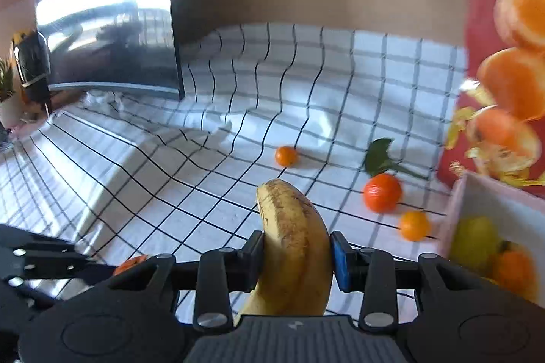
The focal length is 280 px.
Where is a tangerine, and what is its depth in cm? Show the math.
Position in the image: (383, 189)
Edges: (371, 210), (393, 175)
Span in pixels = √((393 - 371)² + (210 - 175)²) = 41 px
Physical span ≈ 4.5 cm
Depth = focal length · physical span / span in pixels = 280 · 4.5 / 41 = 30.7 cm
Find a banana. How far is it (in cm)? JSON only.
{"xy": [295, 279], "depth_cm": 10.4}
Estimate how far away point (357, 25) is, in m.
0.349
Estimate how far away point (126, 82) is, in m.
0.437
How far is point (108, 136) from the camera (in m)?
0.410
